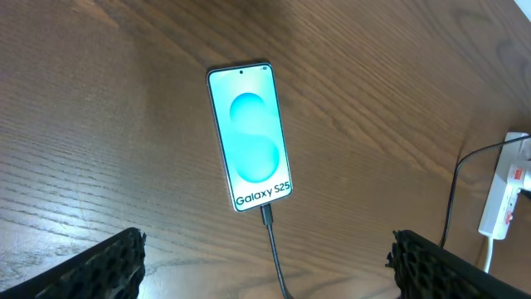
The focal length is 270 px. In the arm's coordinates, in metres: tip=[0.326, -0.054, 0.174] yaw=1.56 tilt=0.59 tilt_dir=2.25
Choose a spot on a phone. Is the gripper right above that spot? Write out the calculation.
Phone: pixel (242, 90)
Spot straight below the gripper: (178, 168)
Gap right in the picture ~ 0.061 m
Gap up in the picture ~ 0.076 m
Picture right, in the arm's axes = (cos(yaw), sin(yaw)) = (cos(1.56), sin(1.56)) = (0.011, 1.000)
Picture up, in the arm's axes = (-sin(yaw), cos(yaw)) = (-1.000, 0.011)
Move = gap right * picture right + gap up * picture up = 0.061 * (0.011, 1.000) + 0.076 * (-1.000, 0.011) = (-0.075, 0.062) m
Goal = tip + move = (0.326, -0.054) + (-0.075, 0.062) = (0.251, 0.008) m
Distance to move = sqrt((-0.075)**2 + 0.062**2) = 0.097 m
Lined up (within 0.02 m)? 0.097 >= 0.02, so no
